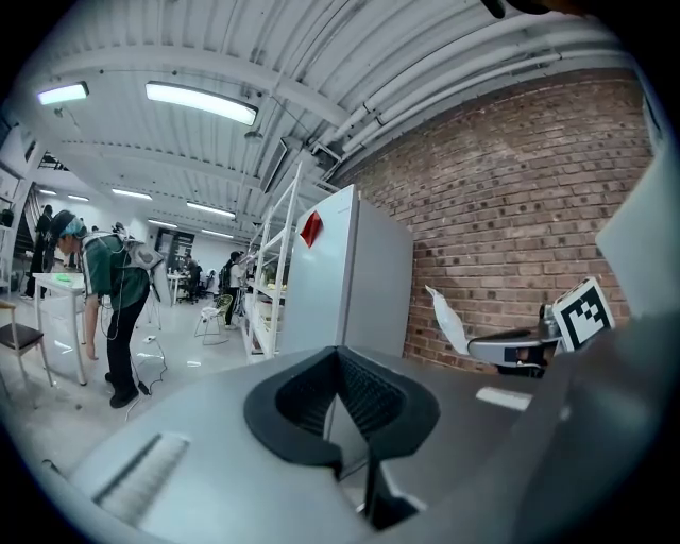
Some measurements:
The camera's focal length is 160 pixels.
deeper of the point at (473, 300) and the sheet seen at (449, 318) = The point at (473, 300)
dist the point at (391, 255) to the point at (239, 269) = 118.6 inches
